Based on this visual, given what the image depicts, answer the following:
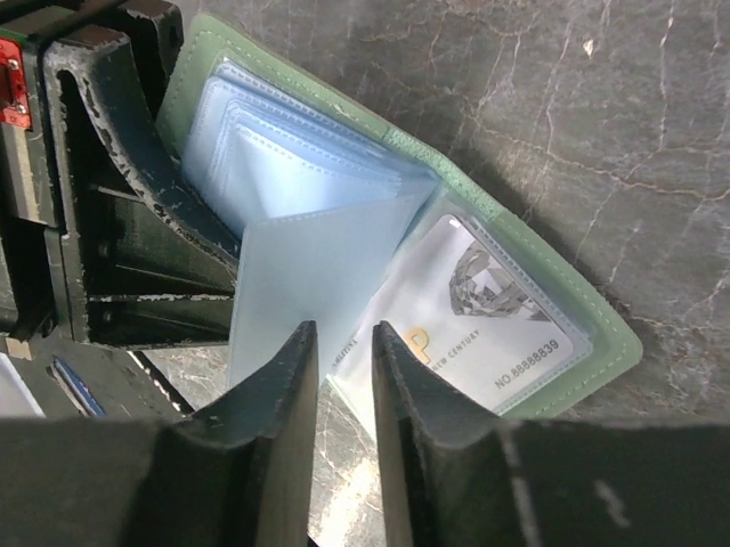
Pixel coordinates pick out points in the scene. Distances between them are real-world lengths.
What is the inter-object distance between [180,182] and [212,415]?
85 mm

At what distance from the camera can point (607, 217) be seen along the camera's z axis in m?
0.147

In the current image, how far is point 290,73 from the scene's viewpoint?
0.131m

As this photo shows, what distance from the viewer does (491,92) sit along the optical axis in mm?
165

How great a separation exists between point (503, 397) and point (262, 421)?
0.103 meters

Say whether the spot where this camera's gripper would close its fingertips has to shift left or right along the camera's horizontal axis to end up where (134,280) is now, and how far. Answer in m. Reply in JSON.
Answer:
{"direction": "left", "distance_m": 0.069}

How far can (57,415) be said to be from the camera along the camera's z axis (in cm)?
35.8

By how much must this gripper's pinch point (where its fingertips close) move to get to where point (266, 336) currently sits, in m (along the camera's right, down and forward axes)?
(-0.022, 0.001, -0.009)

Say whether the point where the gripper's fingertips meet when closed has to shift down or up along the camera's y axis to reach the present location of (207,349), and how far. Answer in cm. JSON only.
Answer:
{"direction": "down", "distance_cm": 2.3}

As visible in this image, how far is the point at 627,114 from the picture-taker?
14.3 cm

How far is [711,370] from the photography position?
13.5cm

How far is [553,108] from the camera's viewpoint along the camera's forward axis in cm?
15.4

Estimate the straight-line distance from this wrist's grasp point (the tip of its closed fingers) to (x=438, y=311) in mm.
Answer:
34

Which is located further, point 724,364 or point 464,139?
point 464,139

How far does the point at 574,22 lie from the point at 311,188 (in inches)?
3.71

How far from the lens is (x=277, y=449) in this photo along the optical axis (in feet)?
0.203

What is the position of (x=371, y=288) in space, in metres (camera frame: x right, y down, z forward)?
(0.002, 0.005, 0.169)

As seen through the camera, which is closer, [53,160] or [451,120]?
[53,160]

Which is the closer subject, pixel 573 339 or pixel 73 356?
pixel 573 339

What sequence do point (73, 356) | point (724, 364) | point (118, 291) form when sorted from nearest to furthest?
point (724, 364)
point (118, 291)
point (73, 356)

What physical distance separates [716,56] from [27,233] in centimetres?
19.4

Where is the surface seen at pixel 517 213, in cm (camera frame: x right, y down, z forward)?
(5.0, -2.0, 16.2)

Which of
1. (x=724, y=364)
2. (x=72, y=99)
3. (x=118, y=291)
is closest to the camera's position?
(x=72, y=99)

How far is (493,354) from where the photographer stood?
6.17 inches

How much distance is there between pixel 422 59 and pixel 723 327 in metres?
0.127

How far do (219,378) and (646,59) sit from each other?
224 millimetres

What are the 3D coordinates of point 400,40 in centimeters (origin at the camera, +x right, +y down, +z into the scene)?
(1.3, -8.6, 18.2)
